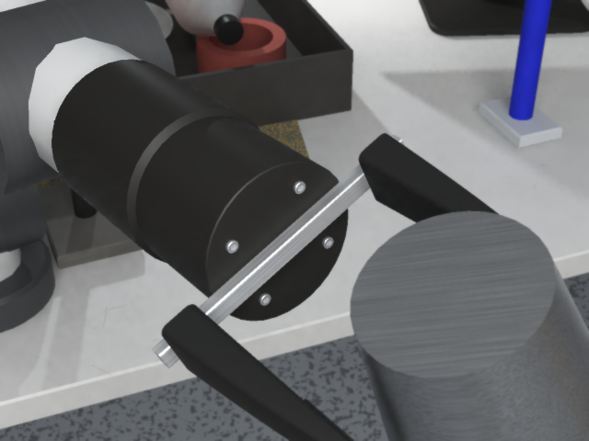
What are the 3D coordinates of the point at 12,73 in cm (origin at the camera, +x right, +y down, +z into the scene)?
(-13.3, -6.9, 46.1)

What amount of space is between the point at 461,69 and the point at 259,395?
0.94 m

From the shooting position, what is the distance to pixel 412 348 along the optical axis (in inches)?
10.03

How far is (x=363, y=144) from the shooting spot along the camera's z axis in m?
1.05

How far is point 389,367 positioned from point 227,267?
4.76 inches

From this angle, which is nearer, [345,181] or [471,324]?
[471,324]

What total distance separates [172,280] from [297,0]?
0.47 m

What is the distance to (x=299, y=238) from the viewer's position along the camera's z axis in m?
0.37

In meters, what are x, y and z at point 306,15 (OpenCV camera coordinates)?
(0.015, -0.246, 1.172)

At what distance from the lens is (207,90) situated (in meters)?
1.03

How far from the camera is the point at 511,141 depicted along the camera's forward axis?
1.05 meters

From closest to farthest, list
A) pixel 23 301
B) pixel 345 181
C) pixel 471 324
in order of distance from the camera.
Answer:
pixel 471 324 < pixel 345 181 < pixel 23 301

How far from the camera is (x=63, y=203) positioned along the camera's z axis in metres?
0.94

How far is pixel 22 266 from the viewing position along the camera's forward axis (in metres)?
0.83

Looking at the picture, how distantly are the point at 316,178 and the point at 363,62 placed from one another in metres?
0.86

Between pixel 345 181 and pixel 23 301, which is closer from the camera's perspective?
pixel 345 181

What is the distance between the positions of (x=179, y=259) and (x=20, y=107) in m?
0.14

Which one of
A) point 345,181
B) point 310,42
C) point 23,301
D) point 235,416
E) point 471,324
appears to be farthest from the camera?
point 235,416

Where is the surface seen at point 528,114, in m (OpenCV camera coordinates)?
(0.253, -0.115, 1.061)

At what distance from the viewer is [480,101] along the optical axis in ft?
3.71

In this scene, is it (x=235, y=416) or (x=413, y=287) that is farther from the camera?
(x=235, y=416)

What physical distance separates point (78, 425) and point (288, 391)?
1412 millimetres

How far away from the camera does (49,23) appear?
1.574 ft
